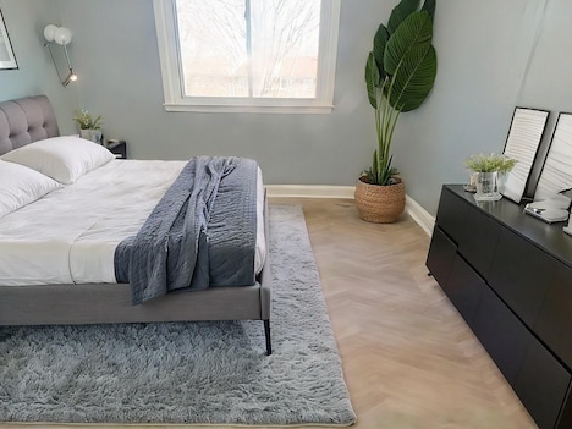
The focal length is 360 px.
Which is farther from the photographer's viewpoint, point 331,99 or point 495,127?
point 331,99

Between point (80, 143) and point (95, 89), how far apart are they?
3.23ft

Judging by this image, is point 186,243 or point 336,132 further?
point 336,132

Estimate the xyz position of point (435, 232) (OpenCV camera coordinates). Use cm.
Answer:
(97, 11, 236)

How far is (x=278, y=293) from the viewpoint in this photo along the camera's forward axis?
2.28m

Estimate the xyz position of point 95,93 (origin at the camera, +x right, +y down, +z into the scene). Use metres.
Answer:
(-1.86, -1.19, 3.39)

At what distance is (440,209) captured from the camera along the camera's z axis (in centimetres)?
228

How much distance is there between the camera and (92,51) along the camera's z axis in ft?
10.6

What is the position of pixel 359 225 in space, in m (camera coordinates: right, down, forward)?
(0.67, 0.09, 3.28)

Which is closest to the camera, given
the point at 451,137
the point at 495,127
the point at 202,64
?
the point at 495,127

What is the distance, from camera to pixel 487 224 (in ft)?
5.97

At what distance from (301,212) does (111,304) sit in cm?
202

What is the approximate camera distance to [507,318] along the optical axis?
167 centimetres

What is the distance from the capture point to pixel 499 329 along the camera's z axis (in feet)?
5.66

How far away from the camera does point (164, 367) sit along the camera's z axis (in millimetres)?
1739

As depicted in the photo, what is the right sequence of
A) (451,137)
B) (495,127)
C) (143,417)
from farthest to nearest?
(451,137) > (495,127) > (143,417)

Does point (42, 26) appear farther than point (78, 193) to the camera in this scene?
Yes

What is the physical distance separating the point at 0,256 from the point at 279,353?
1.37 m

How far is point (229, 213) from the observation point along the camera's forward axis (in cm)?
195

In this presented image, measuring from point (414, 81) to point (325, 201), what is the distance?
56.9 inches

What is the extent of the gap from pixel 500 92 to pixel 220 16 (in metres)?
2.48

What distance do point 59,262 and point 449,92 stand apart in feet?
9.41

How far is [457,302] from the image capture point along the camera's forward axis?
82.9 inches
